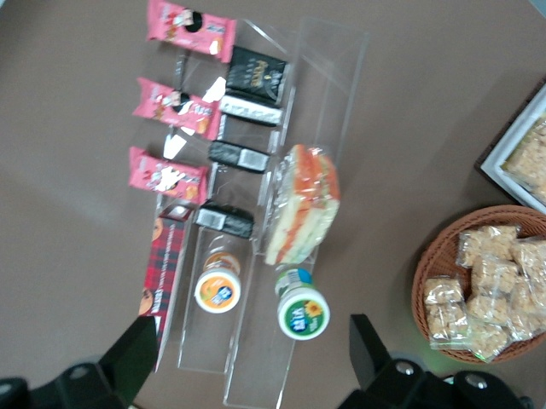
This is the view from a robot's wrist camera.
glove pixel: no glove in this image
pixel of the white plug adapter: not visible
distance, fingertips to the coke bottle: not in frame
